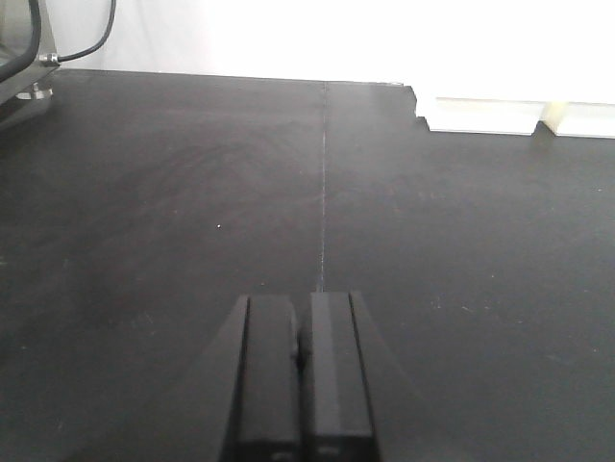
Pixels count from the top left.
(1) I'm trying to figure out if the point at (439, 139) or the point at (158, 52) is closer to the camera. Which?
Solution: The point at (439, 139)
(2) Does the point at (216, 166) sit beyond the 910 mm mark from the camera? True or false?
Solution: False
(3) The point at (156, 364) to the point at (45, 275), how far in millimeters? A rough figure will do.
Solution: 128 mm
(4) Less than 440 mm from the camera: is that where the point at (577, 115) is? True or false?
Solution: False
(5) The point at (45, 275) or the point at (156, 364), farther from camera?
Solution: The point at (45, 275)
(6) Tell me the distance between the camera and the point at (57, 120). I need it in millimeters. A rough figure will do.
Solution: 605 mm
